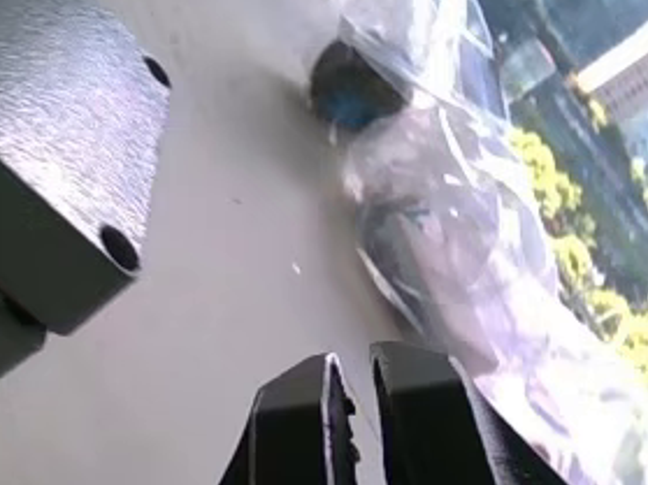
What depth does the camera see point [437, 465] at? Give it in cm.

7.3

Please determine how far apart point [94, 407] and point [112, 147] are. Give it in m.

0.068

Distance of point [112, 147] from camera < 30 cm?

Yes

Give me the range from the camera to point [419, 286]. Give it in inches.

15.5

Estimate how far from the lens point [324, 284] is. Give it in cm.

33.1

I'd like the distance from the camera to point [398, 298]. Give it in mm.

379

